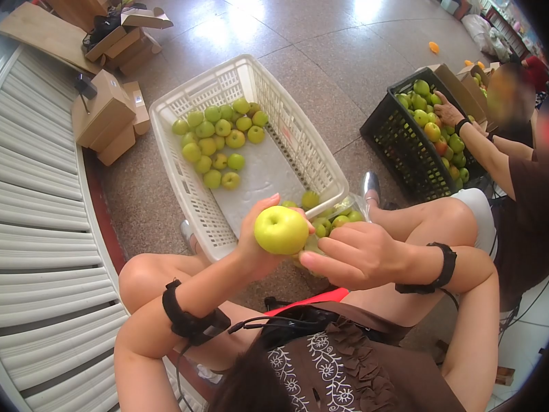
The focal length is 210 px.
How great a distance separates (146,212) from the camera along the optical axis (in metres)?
0.757

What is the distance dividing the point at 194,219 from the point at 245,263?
0.295 meters

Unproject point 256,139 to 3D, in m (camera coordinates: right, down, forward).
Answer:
(-0.064, -0.240, 0.732)

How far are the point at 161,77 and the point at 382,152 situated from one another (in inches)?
45.09

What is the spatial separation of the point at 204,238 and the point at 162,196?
418 mm

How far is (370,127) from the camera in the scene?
71.3cm

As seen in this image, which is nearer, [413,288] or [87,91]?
[413,288]

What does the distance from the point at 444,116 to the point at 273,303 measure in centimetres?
89.8

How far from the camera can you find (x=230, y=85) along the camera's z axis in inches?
24.53

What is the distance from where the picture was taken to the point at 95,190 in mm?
792

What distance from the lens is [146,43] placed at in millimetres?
794

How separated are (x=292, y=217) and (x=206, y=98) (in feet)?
2.006

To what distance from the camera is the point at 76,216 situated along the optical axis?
0.507 meters

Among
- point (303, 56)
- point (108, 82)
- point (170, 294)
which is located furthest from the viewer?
point (303, 56)

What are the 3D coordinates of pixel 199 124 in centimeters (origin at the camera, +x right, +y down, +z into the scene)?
(-25.1, -27.5, 63.8)

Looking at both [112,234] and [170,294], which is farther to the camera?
[112,234]

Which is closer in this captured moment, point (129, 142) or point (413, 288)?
point (413, 288)

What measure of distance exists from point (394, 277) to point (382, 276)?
29mm

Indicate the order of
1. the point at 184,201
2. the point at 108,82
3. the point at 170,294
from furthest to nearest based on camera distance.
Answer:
1. the point at 108,82
2. the point at 184,201
3. the point at 170,294

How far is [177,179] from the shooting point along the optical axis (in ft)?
1.622

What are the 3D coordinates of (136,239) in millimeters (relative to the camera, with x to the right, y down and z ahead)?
(-576, 147, 738)

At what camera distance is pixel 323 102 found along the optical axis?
2.656 ft

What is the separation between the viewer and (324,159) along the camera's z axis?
50.3cm
